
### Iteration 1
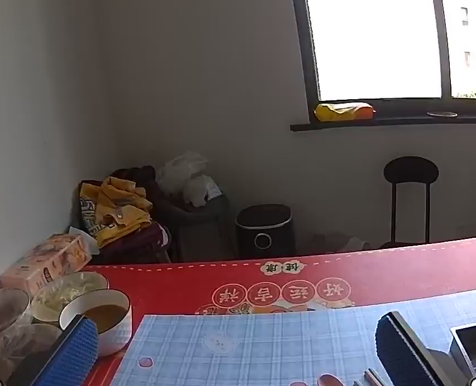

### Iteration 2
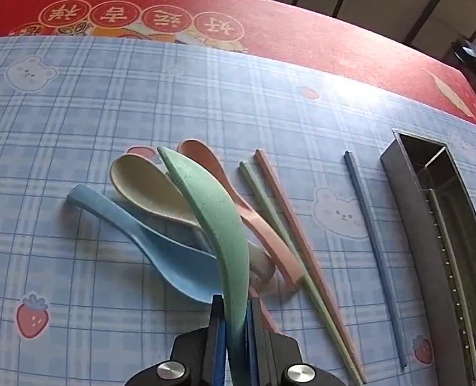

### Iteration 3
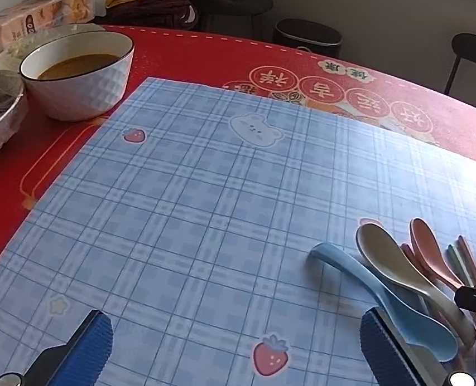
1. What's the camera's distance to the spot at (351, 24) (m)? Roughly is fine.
Estimated at 1.1 meters.
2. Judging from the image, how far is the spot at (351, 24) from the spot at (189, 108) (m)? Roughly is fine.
The distance is about 1.0 meters.
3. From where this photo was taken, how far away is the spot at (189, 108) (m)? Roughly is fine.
Close to 0.4 meters.
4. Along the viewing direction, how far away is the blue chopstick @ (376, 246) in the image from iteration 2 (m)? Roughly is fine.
0.3 meters from the camera.
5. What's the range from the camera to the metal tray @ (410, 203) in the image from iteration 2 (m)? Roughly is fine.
I'd say 0.3 meters.
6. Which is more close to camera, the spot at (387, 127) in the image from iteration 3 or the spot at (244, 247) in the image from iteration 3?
Looks like the spot at (244, 247) in the image from iteration 3.
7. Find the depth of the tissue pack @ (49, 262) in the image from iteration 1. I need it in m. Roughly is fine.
Roughly 0.8 meters.
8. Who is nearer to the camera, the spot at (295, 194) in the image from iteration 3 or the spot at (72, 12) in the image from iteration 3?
The spot at (295, 194) in the image from iteration 3, by the look of it.
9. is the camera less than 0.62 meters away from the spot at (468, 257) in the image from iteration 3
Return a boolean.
true
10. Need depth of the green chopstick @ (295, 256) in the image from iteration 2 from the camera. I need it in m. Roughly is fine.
Roughly 0.3 meters from the viewpoint.
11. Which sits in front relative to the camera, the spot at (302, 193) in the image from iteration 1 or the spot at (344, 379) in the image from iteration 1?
That's the spot at (344, 379) in the image from iteration 1.
